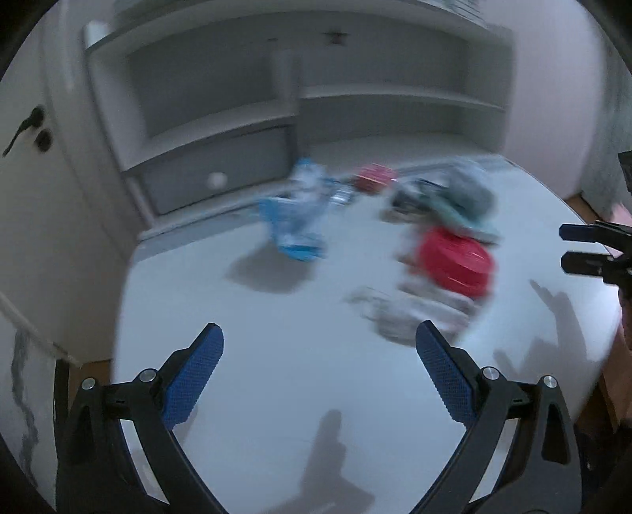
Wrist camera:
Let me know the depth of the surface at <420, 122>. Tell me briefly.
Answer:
Seen from the camera, the surface at <420, 122> lies at a depth of 495mm.
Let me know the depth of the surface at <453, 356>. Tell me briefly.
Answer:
Seen from the camera, the surface at <453, 356> lies at a depth of 77mm.
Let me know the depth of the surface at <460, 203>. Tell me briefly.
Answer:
Seen from the camera, the surface at <460, 203> lies at a depth of 236mm.
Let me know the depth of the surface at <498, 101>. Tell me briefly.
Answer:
Seen from the camera, the surface at <498, 101> lies at a depth of 361mm.
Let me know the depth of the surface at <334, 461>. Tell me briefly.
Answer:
Seen from the camera, the surface at <334, 461> lies at a depth of 120mm.
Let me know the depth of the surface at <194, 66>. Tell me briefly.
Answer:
Seen from the camera, the surface at <194, 66> lies at a depth of 278mm.
